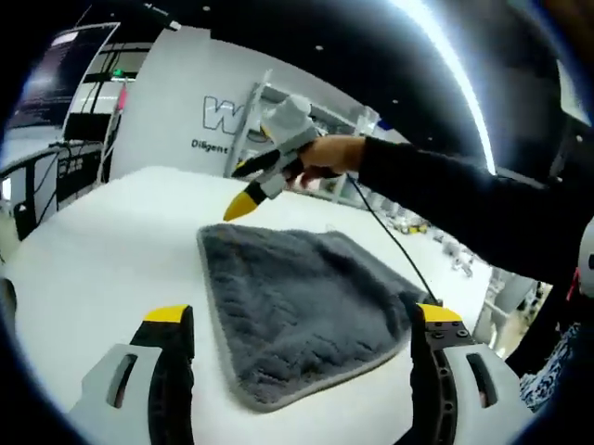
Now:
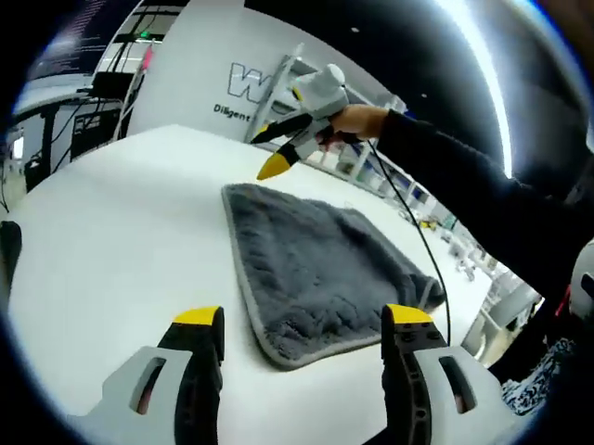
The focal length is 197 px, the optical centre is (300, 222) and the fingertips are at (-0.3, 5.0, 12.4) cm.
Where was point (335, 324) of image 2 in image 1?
[314, 363]
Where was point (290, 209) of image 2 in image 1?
[267, 244]
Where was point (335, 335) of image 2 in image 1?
[317, 373]
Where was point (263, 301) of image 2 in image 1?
[237, 349]
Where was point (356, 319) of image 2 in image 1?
[338, 354]
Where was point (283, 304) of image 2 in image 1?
[257, 350]
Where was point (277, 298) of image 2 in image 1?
[251, 344]
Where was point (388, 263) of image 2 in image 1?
[374, 286]
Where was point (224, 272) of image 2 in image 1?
[199, 321]
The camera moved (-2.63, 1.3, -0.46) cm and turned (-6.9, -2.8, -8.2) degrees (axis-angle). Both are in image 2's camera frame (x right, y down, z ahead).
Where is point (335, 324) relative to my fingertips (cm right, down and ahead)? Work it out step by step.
Match in image 1: (314, 363)
Lens distortion: too large to triangulate
Estimated depth ≈ 14.9 cm
Right of the camera ≈ 2.9 cm
Down from the camera ≈ 8.6 cm
Offset = (right, down, depth) - fingertips = (2.9, 8.6, 14.9) - (-0.3, 5.0, 12.4) = (3.2, 3.6, 2.5) cm
Between the fingers? no
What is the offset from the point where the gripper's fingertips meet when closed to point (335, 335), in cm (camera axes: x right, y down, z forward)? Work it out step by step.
Match in image 1: (317, 373)
Lens distortion: too large to triangulate
Estimated depth ≈ 14.6 cm
Right of the camera ≈ 3.0 cm
Down from the camera ≈ 9.6 cm
Offset = (right, down, depth) - fingertips = (3.0, 9.6, 14.6) - (-0.3, 5.0, 12.4) = (3.3, 4.6, 2.2) cm
Between the fingers? no
